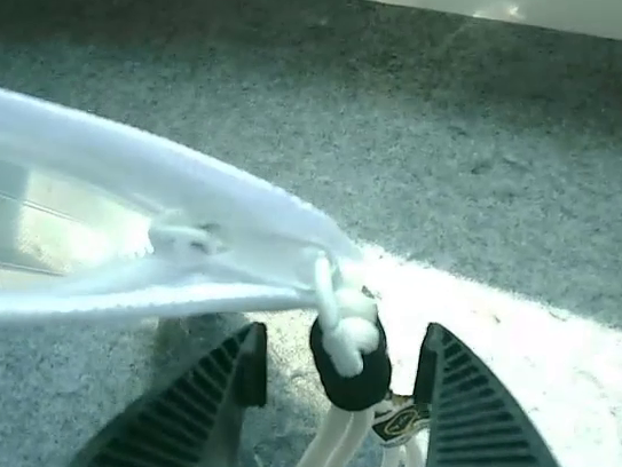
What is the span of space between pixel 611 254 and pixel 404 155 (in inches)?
5.00

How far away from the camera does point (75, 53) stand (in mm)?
434

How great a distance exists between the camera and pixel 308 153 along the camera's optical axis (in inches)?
13.35

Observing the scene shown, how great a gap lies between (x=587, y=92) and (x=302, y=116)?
18.4 cm

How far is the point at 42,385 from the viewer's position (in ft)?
0.893

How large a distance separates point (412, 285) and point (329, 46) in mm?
212

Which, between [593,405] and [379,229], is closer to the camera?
[593,405]

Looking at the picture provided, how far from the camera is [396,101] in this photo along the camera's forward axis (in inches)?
13.95

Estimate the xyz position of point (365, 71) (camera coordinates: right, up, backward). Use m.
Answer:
(0.040, 0.117, -0.375)

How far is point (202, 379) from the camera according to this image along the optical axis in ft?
0.337

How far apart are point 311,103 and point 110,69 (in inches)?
6.85

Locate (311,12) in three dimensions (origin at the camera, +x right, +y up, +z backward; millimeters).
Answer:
(0, 180, -422)

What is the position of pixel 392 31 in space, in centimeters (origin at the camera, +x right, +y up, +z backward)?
(6.1, 15.3, -39.4)

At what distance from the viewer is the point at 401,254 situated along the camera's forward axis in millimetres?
289

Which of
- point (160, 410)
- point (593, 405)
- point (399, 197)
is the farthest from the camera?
point (399, 197)

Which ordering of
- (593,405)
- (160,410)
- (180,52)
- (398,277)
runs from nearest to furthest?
(160,410) < (593,405) < (398,277) < (180,52)

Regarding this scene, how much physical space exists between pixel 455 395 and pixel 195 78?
35.3cm

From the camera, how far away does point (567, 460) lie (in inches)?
8.74

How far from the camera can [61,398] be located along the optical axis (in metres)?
0.267

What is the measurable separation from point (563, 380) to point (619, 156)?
14.4 centimetres

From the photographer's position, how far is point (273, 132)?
35.4 centimetres

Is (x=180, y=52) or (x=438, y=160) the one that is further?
(x=180, y=52)

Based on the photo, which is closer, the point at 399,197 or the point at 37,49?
the point at 399,197
